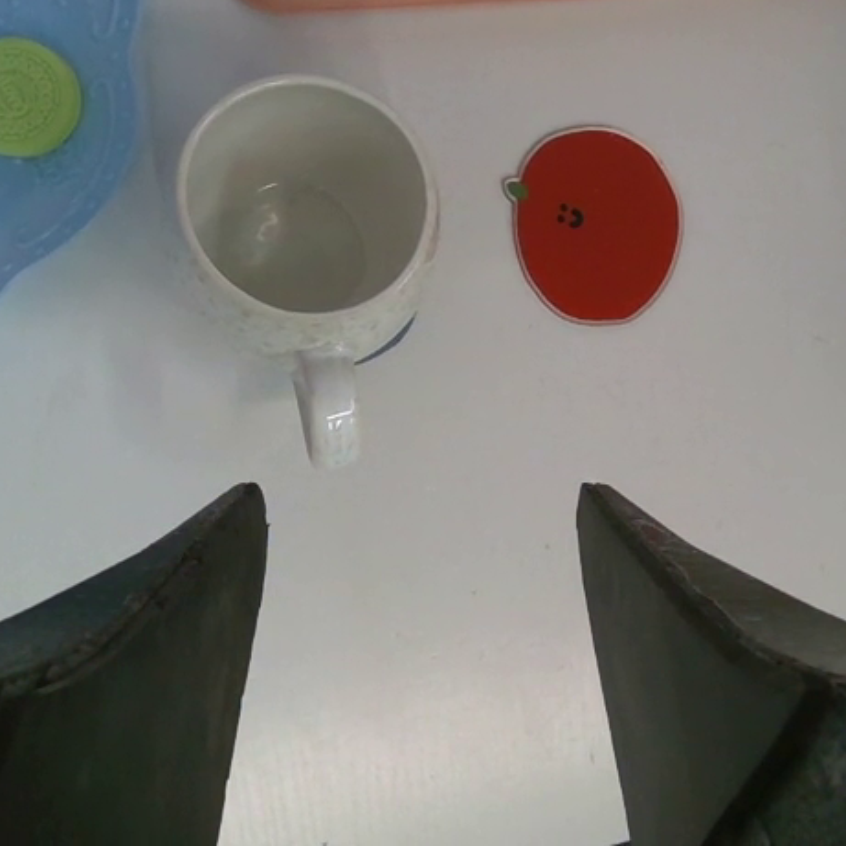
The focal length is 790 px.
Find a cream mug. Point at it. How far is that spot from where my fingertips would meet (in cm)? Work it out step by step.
Where the fingertips would meet: at (421, 502), depth: about 14.9 cm
Cream mug: at (303, 177), depth: about 30.8 cm
Ahead = object depth - fingertip depth = 30.8 - 14.9 = 15.9 cm
Right of the fingertips: about -4.8 cm
Down from the fingertips: about -10.8 cm
Straight-line distance = sqrt(ahead^2 + right^2 + down^2) = sqrt(15.9^2 + (-4.8)^2 + (-10.8)^2) = 19.8 cm
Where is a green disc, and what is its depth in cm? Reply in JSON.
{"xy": [17, 101], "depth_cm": 29.2}
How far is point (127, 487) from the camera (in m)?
0.309
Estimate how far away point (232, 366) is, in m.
0.318
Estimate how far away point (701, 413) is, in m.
0.360
